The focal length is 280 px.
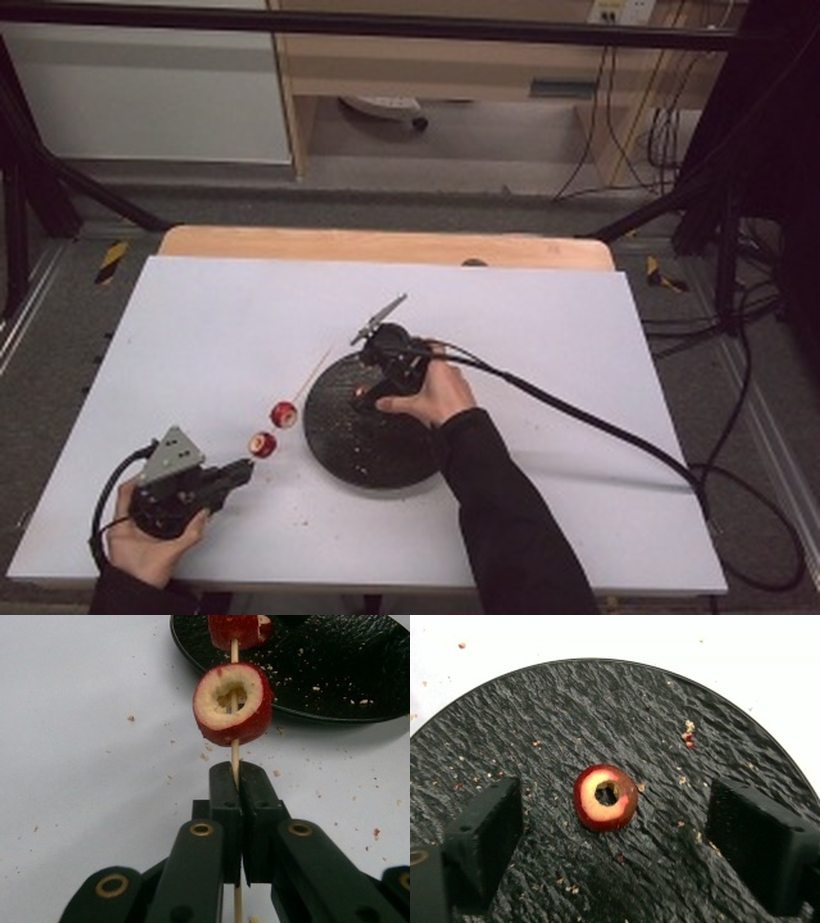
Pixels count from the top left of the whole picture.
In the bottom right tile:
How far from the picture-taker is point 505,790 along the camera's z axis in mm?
82

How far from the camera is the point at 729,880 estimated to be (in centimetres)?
12.6

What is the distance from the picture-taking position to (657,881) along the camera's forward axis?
0.128 meters

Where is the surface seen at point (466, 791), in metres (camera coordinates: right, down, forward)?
(-0.072, 0.011, 0.129)

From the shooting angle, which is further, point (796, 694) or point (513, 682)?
point (796, 694)

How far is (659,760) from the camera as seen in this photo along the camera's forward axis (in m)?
0.137

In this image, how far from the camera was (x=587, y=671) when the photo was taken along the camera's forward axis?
137 millimetres

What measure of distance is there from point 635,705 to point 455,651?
0.117 meters

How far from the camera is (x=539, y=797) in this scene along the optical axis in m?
0.133

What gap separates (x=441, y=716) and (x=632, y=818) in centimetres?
10.4

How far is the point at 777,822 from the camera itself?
0.230 feet

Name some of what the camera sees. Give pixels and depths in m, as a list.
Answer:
- round black slate plate (589,697): 0.138 m
- cored red fruit slice (605,796): 0.120 m

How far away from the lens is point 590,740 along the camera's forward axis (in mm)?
138

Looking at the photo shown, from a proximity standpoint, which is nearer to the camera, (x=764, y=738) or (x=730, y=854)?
(x=730, y=854)

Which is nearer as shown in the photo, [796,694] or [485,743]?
[485,743]

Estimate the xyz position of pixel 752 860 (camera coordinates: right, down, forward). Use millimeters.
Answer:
(37, 25, 78)

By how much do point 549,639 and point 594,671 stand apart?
0.169ft

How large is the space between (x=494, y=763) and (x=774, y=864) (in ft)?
0.388
